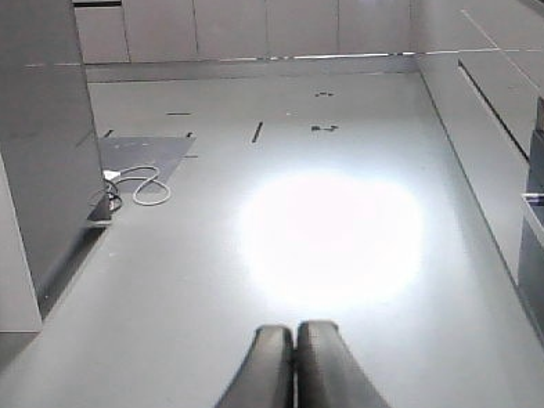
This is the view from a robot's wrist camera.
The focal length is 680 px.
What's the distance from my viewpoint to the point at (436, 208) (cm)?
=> ~201 centimeters
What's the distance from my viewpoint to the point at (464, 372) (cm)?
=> ~135 centimeters
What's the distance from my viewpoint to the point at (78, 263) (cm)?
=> ~206 centimeters
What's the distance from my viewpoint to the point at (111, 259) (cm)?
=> ~207 centimeters
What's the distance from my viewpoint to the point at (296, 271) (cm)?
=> ~175 centimeters
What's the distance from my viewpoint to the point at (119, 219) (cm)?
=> ~231 centimeters
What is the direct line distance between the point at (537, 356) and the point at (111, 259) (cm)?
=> ~124 centimeters
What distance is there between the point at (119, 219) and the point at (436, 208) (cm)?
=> ~104 centimeters
